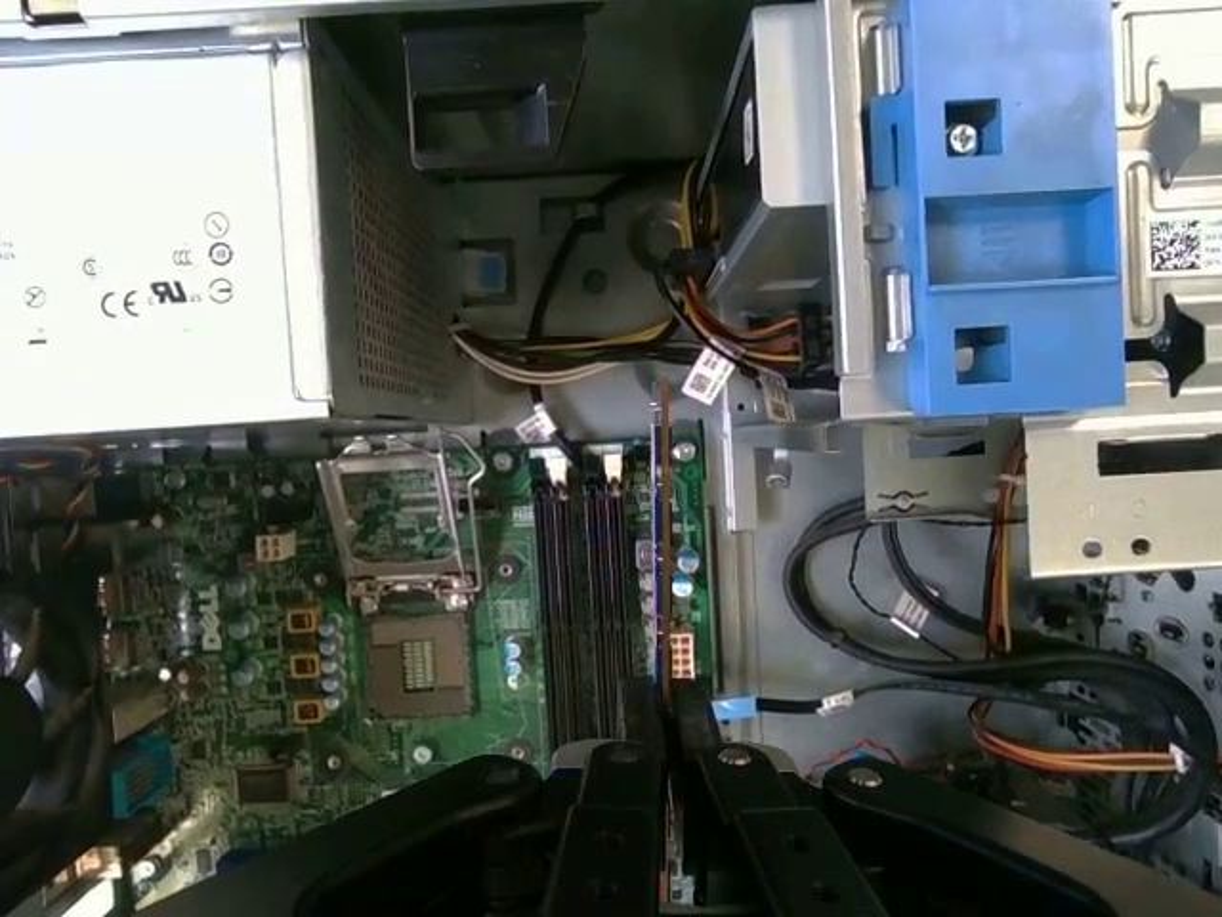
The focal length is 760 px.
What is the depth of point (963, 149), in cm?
14.7
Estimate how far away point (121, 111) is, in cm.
15.5
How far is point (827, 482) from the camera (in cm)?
31.4
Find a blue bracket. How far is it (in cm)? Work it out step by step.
Location: (995, 167)
Endpoints: (882, 210), (1115, 201)
Size in pixels = √((1115 - 882)² + (210 - 201)²) = 233 px
True size ≈ 4.3 cm
Distance = focal length · true size / size in pixels = 760 · 4.3 / 233 = 14.0 cm
